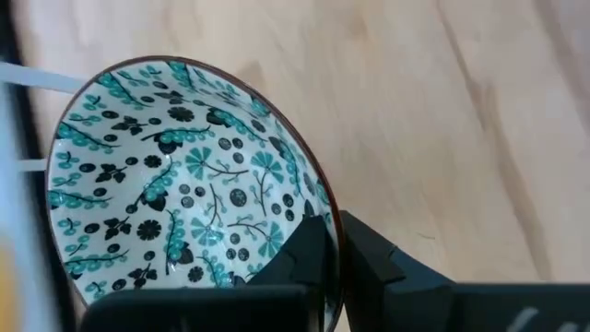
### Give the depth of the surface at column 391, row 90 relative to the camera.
209 mm

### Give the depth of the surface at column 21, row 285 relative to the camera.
168 mm

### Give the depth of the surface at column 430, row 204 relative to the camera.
201 mm

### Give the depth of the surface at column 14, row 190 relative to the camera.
181 mm

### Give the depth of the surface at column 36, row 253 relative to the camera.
183 mm

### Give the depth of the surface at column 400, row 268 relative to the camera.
64 mm

